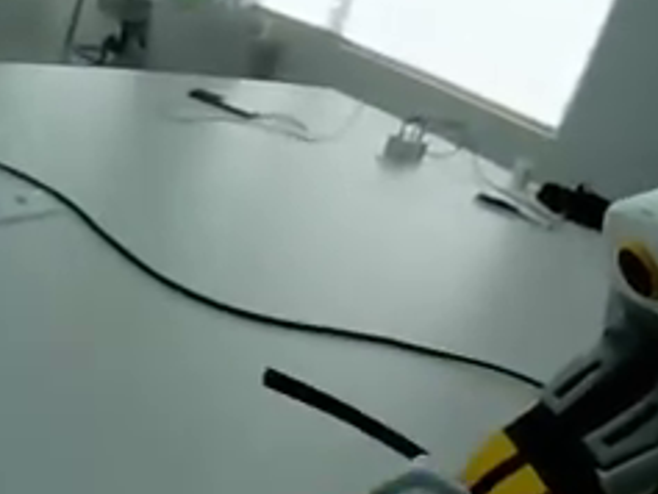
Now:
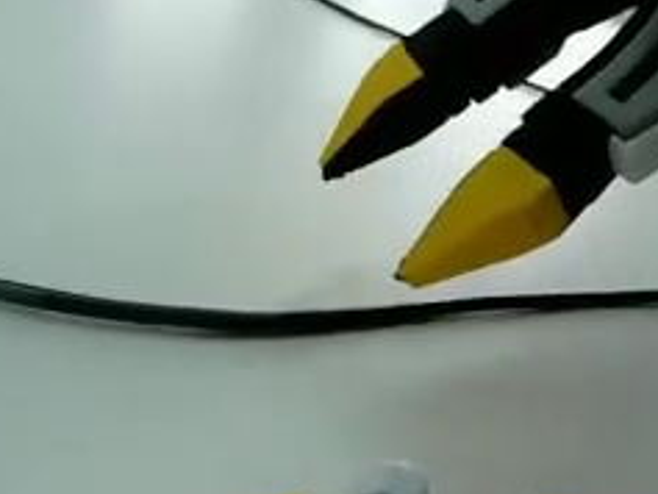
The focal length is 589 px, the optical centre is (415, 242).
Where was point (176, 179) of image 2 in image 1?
out of view
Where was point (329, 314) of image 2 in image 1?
out of view
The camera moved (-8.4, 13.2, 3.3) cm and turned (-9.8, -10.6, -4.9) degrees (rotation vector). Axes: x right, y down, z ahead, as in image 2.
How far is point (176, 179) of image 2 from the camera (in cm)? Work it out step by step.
Same point in image 1: out of view, so can't triangulate
Depth by eye ≈ 22.8 cm
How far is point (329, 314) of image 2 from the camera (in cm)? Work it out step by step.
Same point in image 1: out of view, so can't triangulate
Depth by eye ≈ 19.6 cm
